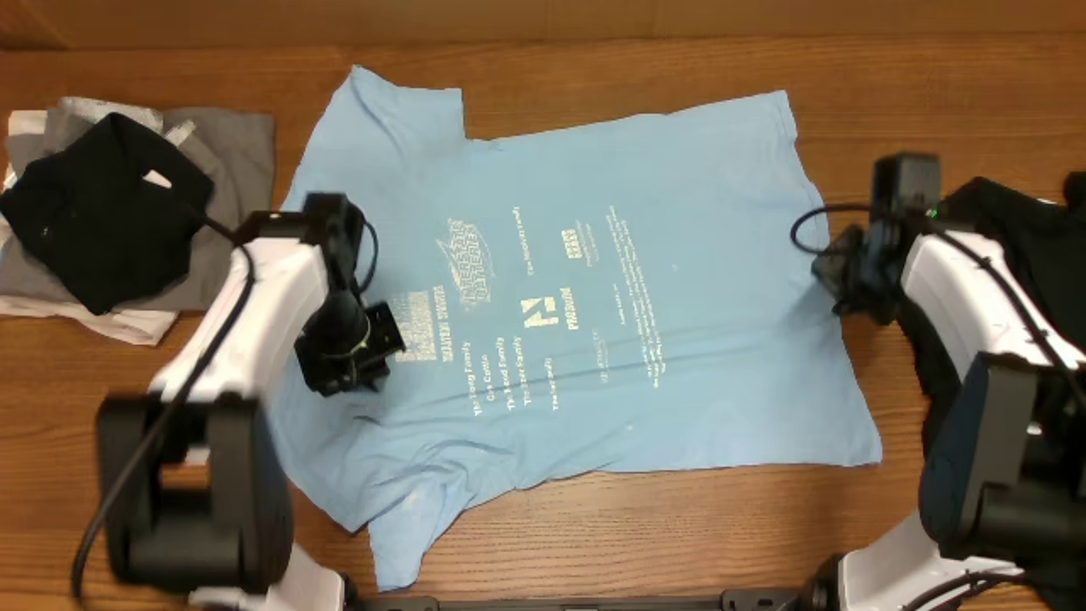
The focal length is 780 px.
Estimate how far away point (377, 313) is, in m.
0.786
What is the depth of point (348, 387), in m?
0.770
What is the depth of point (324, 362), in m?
0.761
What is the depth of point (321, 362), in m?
0.762
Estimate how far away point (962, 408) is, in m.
0.482
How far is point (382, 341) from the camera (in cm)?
76.6
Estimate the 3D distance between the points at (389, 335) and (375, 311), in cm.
3.4
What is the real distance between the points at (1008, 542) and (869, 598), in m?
0.190
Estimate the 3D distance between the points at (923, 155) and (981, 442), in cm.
34.1
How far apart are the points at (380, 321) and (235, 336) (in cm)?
27.9
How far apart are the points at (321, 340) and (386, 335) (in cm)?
7.5
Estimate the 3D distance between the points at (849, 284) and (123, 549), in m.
0.682
